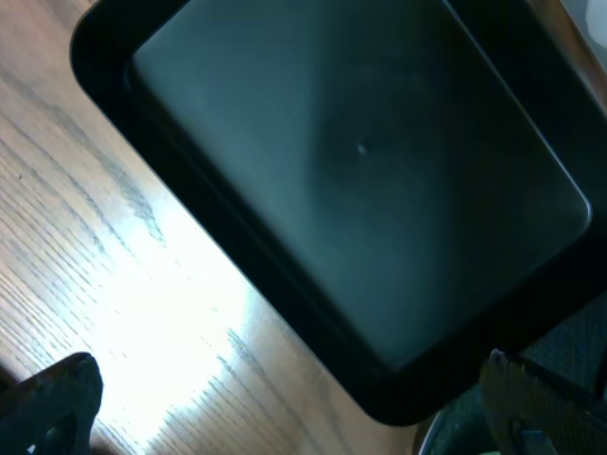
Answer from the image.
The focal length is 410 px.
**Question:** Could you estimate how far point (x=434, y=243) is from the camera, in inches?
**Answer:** 10.0 inches

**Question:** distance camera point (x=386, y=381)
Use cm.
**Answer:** 26.5 centimeters

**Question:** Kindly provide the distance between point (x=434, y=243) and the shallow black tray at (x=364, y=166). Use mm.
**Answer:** 64 millimeters

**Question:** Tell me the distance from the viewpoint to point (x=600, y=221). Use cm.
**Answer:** 24.9 centimeters

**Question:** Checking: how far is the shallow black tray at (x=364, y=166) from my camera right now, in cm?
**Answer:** 24.5 centimeters

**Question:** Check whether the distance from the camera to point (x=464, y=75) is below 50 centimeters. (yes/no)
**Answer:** yes

